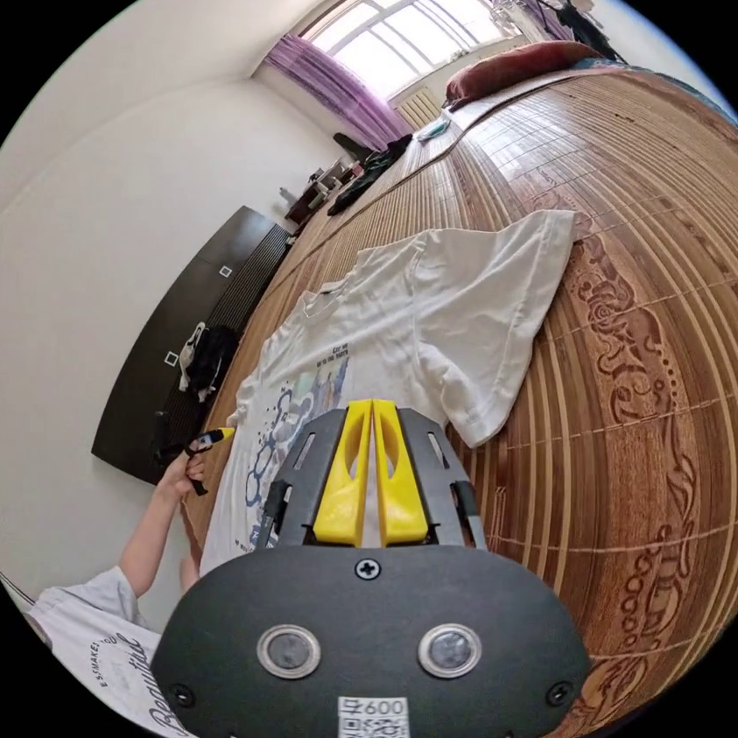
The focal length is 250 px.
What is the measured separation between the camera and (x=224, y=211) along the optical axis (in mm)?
1764

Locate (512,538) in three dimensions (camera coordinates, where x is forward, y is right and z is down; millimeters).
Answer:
(115, 88, 105)

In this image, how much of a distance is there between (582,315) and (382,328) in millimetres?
244

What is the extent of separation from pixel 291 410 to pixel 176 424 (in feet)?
4.65

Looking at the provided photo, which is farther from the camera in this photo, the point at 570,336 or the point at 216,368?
the point at 216,368

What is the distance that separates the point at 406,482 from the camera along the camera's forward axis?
69 mm

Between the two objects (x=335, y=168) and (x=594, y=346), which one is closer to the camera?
(x=594, y=346)

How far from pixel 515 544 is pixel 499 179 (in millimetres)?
424

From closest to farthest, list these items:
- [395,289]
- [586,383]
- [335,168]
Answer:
[586,383], [395,289], [335,168]

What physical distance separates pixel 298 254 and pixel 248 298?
797 millimetres

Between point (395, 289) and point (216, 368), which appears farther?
point (216, 368)

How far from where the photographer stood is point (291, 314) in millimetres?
692

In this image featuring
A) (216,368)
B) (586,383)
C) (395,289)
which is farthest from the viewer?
(216,368)

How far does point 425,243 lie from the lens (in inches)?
13.80

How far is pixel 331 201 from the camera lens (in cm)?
164.5

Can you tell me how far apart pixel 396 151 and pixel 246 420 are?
132.8 centimetres

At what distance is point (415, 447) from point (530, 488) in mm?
103

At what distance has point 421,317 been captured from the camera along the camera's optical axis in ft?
0.94

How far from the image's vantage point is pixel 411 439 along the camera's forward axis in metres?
0.09

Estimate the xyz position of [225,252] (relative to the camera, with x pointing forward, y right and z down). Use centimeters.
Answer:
(170.0, -117.9, -95.3)

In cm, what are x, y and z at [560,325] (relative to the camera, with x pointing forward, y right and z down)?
(14.3, 13.6, -3.2)

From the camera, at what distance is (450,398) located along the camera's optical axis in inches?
7.86

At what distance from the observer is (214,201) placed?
1.70m
